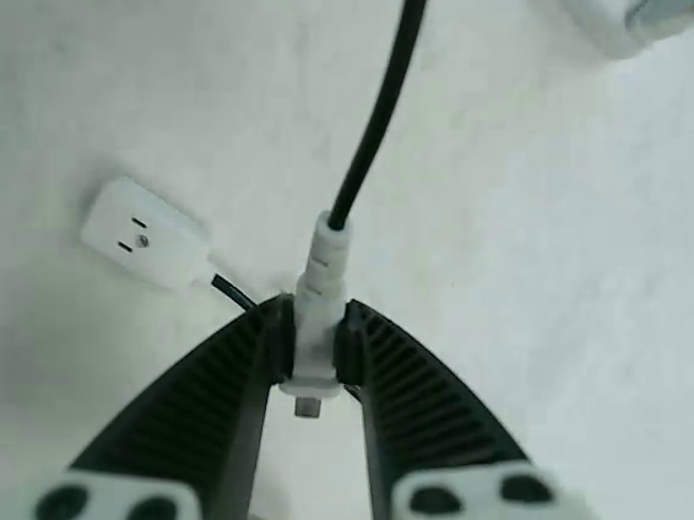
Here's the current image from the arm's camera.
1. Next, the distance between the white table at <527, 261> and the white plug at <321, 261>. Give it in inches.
6.2 in
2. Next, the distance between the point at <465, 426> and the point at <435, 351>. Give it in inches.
6.7 in
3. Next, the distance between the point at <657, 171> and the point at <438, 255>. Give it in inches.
4.1 in
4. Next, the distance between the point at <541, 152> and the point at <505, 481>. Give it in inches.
7.5 in
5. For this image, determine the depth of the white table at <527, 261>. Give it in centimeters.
25.3 cm
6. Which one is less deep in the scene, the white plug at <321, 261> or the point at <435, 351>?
The white plug at <321, 261>
